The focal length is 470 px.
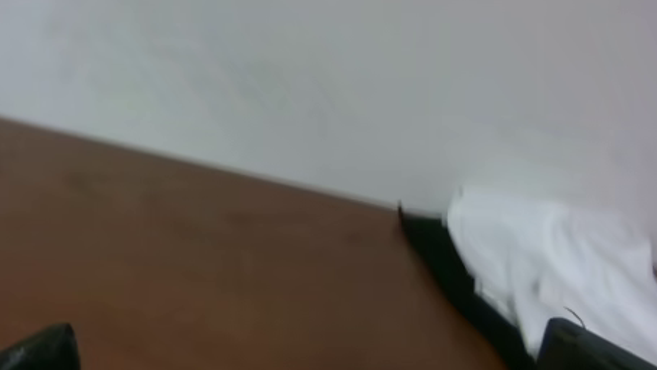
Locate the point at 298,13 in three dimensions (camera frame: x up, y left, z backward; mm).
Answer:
(192, 35, -526)

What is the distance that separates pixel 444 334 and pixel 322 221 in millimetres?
196

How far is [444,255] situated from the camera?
0.53 metres

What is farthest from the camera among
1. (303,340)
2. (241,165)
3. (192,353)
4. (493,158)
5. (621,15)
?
(241,165)

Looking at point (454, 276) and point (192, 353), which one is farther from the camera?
point (454, 276)

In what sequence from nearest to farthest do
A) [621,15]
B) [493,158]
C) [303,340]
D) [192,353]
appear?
1. [192,353]
2. [303,340]
3. [621,15]
4. [493,158]

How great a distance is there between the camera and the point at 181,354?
360 mm

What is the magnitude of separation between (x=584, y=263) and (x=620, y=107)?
18.0 centimetres

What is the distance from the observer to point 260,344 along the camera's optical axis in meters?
0.38

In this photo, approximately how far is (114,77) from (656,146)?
66.0 centimetres

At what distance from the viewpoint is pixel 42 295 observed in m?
0.38

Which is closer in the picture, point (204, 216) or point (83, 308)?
point (83, 308)

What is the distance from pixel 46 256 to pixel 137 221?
0.318 ft

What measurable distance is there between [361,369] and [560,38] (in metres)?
0.40

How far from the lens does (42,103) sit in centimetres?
62.3

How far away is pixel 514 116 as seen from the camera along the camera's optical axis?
0.55 metres

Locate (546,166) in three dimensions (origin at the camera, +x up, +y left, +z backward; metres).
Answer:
(0.022, -0.262, -0.576)

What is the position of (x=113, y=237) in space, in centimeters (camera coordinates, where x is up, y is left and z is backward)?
(-5.4, 21.9, -46.4)

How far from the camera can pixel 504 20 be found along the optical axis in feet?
1.66

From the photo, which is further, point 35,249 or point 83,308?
point 35,249

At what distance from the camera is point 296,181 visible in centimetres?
62.5

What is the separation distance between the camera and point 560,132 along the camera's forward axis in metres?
0.56

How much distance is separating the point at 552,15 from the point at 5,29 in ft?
2.15
